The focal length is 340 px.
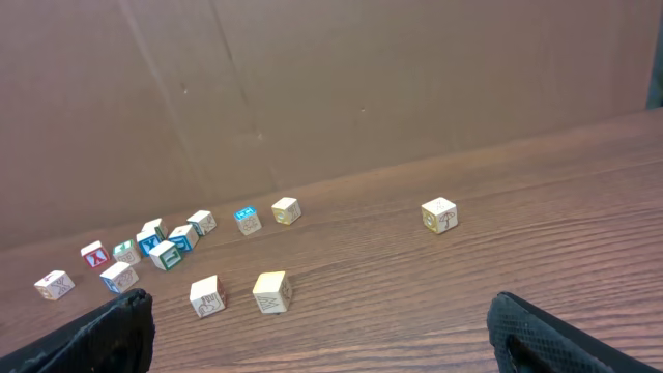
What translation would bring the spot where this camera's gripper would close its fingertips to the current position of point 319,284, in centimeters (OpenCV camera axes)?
(-1.0, 7.9, 28.9)

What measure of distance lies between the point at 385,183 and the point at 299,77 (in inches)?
9.02

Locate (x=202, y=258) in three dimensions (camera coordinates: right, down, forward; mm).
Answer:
(-187, 109, 497)

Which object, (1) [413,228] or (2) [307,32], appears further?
(2) [307,32]

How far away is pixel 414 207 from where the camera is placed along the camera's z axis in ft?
1.568

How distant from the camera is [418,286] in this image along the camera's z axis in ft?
1.128

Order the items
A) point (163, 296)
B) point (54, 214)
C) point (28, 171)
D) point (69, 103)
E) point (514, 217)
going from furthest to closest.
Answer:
point (54, 214)
point (28, 171)
point (69, 103)
point (163, 296)
point (514, 217)

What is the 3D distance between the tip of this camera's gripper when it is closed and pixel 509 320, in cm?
4.7

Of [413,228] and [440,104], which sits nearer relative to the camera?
[413,228]

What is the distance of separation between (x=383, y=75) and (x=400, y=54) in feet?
0.132

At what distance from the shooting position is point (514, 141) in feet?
1.920

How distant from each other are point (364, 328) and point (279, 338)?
8.5 cm

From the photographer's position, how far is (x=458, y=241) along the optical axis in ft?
1.276

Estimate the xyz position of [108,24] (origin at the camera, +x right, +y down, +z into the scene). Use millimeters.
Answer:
(-359, -262, 542)

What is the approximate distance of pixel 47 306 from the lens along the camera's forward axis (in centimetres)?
48.8

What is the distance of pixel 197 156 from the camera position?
0.639m

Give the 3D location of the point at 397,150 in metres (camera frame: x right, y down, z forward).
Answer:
(0.124, -0.062, 0.608)

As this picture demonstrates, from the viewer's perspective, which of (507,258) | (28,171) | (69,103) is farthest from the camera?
(28,171)

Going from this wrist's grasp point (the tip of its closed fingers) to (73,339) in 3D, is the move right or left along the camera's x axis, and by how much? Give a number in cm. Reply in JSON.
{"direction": "left", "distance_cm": 5.0}

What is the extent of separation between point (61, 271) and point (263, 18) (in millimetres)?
495

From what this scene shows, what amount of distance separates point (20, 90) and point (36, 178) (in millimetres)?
184

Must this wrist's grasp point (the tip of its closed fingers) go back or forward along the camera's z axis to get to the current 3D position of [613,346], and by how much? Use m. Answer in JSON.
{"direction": "forward", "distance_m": 0.150}

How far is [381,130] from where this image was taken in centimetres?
59.2

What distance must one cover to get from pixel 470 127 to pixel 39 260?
84.2 cm

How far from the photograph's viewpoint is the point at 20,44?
56.6cm

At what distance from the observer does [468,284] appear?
330mm
